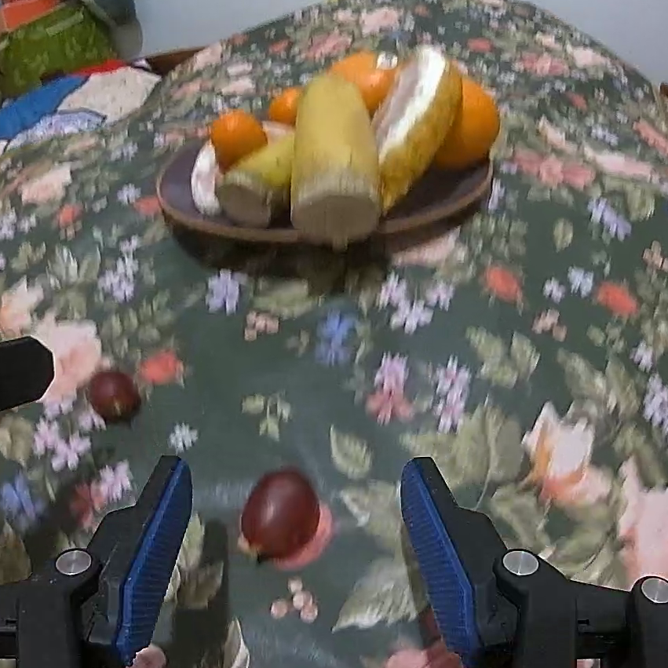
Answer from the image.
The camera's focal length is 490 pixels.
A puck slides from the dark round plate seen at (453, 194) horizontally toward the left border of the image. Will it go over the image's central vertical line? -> yes
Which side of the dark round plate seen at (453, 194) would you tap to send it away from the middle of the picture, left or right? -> left
